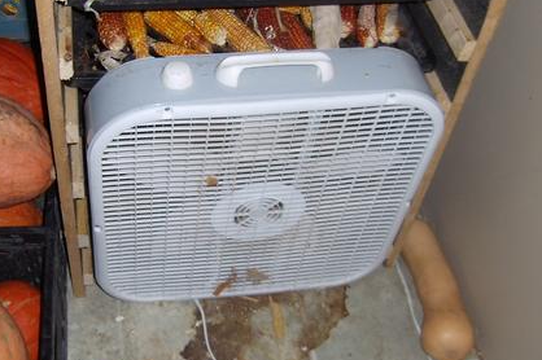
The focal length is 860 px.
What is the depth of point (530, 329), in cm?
135.8
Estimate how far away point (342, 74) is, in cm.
115.3
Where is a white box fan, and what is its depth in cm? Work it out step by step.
Location: (254, 170)
Opposite edges: (91, 206), (441, 128)
Size in the image = sqrt((441 - 91)^2 + (206 - 128)^2) = 359 px
Actual size: about 50.0 cm
Distance from the camera = focal length * actual size / size in the image = 860 * 50.0 / 359 = 119.8 cm
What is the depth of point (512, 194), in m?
1.379
